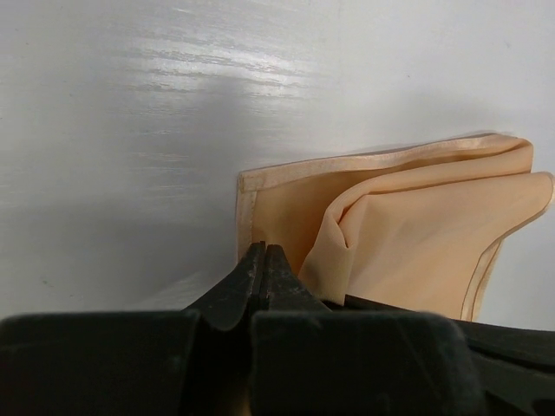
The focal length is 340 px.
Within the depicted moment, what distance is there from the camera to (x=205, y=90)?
12.2cm

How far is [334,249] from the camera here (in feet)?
0.422

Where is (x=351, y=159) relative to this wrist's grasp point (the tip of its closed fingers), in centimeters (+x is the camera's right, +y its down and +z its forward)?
(4.2, -4.3, 2.2)

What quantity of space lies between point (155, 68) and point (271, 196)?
0.069 metres

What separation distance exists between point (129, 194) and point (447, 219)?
0.178 metres

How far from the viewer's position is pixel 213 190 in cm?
13.8

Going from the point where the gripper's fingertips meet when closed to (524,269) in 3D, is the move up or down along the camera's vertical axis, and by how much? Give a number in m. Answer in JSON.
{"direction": "down", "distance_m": 0.048}

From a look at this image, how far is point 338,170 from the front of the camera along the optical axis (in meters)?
0.169

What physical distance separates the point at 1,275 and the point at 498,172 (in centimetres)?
26.7

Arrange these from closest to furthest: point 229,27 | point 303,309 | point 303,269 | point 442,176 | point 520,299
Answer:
point 303,309, point 229,27, point 303,269, point 442,176, point 520,299

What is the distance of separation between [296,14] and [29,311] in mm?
146

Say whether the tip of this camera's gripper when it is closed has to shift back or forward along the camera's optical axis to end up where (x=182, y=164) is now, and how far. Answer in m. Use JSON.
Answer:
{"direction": "back", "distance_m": 0.022}

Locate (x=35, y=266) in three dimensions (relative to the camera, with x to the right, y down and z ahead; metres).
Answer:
(-0.081, 0.018, 0.112)

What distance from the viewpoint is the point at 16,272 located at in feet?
0.359

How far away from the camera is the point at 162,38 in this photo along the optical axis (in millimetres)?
109

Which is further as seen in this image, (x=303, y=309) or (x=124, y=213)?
(x=124, y=213)

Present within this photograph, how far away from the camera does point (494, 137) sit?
234 millimetres

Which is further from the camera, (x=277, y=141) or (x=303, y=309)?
(x=277, y=141)

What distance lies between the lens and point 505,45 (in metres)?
0.213

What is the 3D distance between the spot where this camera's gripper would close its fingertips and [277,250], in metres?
0.019

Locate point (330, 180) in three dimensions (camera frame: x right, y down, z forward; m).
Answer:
(0.025, -0.016, 0.168)

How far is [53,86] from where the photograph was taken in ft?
0.323

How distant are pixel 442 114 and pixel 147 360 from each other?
8.52 inches

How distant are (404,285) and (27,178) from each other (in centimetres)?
20.4

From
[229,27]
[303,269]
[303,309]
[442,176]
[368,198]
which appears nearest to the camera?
[303,309]

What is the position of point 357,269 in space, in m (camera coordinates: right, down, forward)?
(0.041, 0.029, 0.177)

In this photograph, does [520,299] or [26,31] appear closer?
[26,31]
